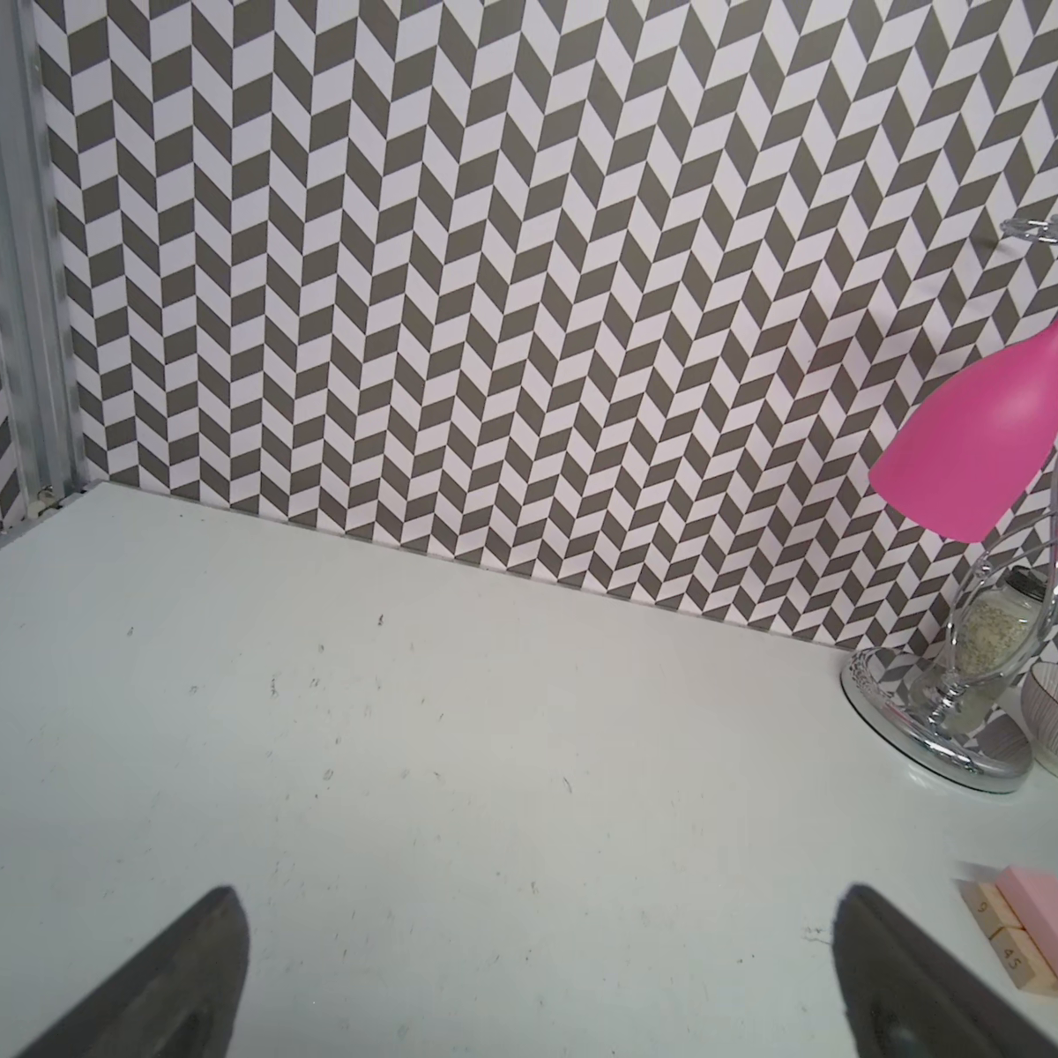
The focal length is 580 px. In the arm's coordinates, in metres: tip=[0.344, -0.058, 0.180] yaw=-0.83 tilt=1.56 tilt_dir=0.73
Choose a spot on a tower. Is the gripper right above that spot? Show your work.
Tower: at (1054, 944)
Spot straight below the gripper: below the picture
Error right in the picture ≈ 0.323 m
Error up in the picture ≈ 0.128 m
Picture right, in the arm's axes = (cos(yaw), sin(yaw)) = (cos(-0.83), sin(-0.83)) = (0.675, -0.738)
Picture up, in the arm's axes = (-sin(yaw), cos(yaw)) = (0.738, 0.675)
Move = error right * picture right + error up * picture up = 0.323 * (0.675, -0.738) + 0.128 * (0.738, 0.675) = (0.312, -0.152) m
Target = tip + move = (0.344, -0.058) + (0.312, -0.152) = (0.656, -0.210) m
Distance to move = sqrt(0.312^2 + (-0.152)^2) = 0.347 m
Lined up (within 0.02 m)? 0.347 >= 0.02, so no
